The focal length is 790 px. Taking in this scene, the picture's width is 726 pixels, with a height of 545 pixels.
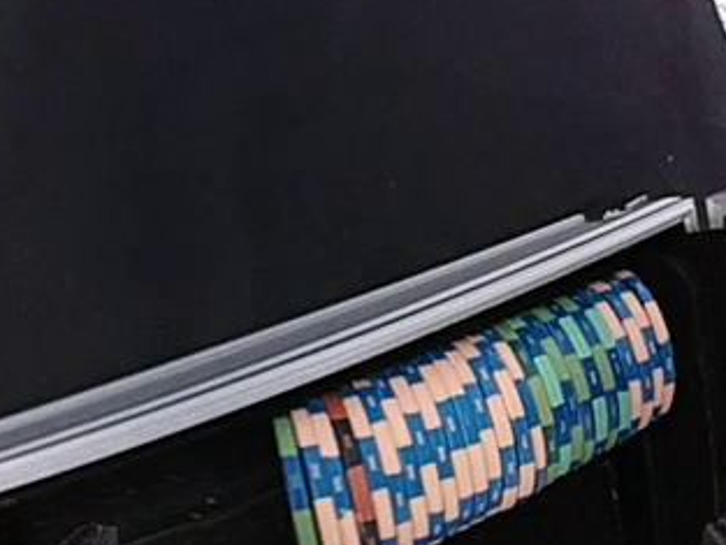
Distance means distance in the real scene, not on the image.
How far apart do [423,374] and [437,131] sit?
62 mm

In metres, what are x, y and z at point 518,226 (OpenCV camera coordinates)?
(0.040, -0.012, 0.199)

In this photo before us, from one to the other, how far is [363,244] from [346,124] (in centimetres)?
2.8

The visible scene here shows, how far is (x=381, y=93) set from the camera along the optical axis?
17.9 cm

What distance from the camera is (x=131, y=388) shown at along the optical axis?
0.512ft

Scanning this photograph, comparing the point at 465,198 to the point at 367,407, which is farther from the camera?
the point at 465,198

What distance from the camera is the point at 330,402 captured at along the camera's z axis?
0.495ft

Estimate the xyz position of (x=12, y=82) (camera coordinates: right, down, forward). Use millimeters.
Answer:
(-70, -36, 143)

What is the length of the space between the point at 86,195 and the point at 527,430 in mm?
99

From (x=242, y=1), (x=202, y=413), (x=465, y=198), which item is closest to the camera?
(x=202, y=413)

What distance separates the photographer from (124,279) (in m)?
0.157

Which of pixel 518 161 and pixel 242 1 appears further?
pixel 518 161

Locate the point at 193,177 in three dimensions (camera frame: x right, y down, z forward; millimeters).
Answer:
(-35, -19, 162)

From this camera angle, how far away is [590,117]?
207 mm

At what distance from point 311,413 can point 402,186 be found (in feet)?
0.202

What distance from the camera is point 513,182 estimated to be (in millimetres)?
197

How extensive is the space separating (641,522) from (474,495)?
0.088m

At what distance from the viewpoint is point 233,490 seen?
0.168m

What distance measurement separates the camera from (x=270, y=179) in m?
0.169

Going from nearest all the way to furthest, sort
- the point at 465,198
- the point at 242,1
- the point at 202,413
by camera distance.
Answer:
the point at 202,413 < the point at 242,1 < the point at 465,198

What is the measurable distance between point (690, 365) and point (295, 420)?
3.97 inches

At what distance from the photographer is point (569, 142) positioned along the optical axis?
0.671 feet
